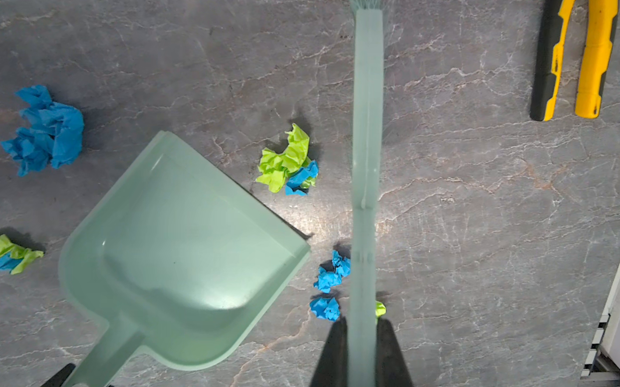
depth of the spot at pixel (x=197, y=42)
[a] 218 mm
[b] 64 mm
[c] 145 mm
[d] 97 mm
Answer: [a]
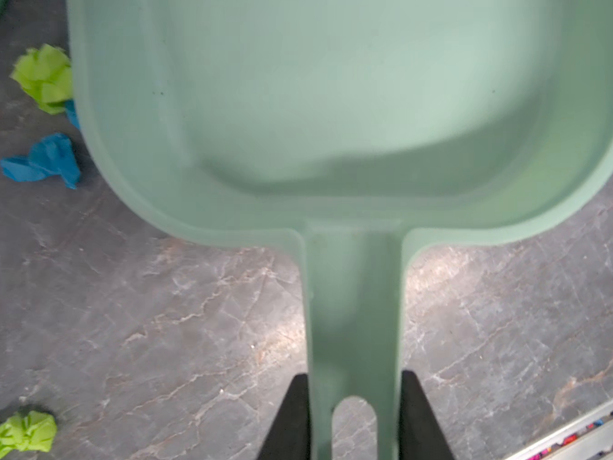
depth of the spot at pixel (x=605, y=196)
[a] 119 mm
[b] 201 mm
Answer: [b]
